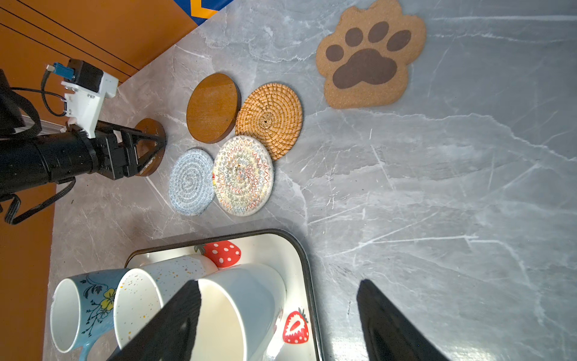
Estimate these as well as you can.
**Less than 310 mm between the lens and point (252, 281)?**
Yes

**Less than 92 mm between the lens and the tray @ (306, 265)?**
No

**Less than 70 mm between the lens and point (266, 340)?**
No

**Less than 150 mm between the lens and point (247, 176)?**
No

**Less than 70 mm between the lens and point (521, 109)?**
No

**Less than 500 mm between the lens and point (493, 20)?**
Yes

